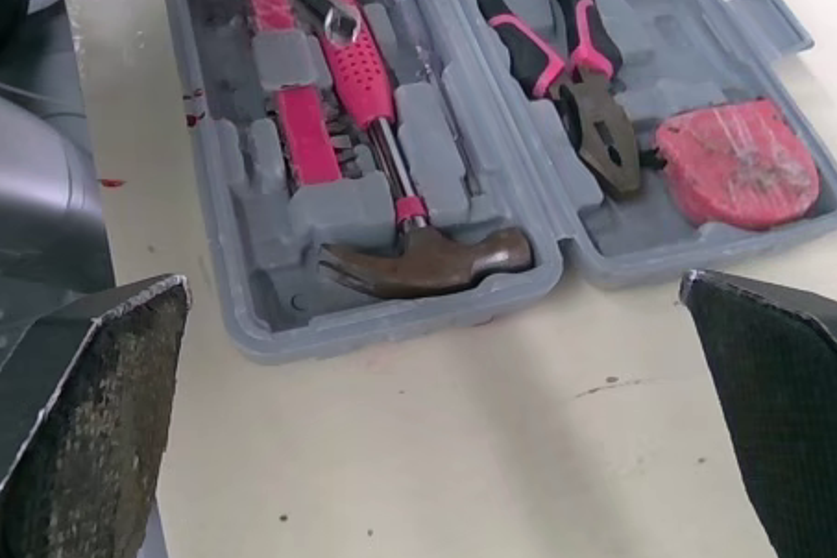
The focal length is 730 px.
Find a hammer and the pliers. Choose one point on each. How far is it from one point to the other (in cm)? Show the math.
Hammer: at (435, 263), depth ≈ 25.2 cm
Pliers: at (575, 78), depth ≈ 29.6 cm
Gap across the image ≈ 9.8 cm
Depth gap = 29.6 - 25.2 = 4.4 cm
Straight-line distance = √(gap across the image² + depth gap²) = √(9.8² + 4.4²) = 10.7 cm
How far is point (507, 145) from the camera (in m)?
0.279
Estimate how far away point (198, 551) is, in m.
0.217
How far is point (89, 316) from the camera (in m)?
0.075
